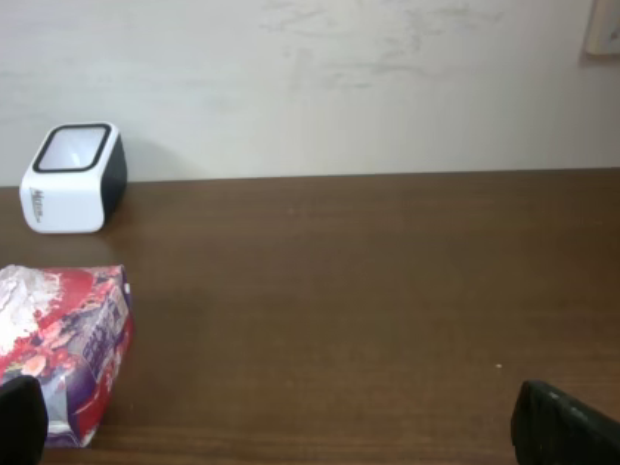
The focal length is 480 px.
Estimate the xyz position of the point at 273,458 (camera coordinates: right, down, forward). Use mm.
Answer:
(-21, 129, 273)

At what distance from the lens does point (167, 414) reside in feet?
0.983

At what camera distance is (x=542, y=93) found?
58.5 centimetres

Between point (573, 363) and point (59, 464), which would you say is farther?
point (573, 363)

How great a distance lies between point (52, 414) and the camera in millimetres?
235

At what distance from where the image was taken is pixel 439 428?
0.956 feet

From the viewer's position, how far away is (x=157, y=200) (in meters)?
0.579

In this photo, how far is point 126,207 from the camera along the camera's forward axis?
564 millimetres

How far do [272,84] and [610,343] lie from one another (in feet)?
1.397

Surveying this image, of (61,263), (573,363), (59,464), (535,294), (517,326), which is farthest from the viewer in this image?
(61,263)

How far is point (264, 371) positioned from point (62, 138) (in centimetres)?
38.7

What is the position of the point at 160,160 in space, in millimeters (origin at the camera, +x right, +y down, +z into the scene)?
(-198, -95, 619)

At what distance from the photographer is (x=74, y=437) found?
0.789 feet

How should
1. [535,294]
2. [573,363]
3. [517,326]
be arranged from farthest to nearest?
[535,294], [517,326], [573,363]

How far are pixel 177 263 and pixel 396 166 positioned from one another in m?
0.317

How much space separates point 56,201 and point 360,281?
1.073ft

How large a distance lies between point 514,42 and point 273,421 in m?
0.492

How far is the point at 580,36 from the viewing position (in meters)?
0.553

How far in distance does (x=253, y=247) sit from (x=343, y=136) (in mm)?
212

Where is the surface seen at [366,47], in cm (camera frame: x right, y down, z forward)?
(6.5, -21.3, 55.5)

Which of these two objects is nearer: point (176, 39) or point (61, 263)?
point (61, 263)

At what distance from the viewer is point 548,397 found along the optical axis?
0.286ft

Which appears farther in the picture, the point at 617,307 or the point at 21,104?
the point at 21,104
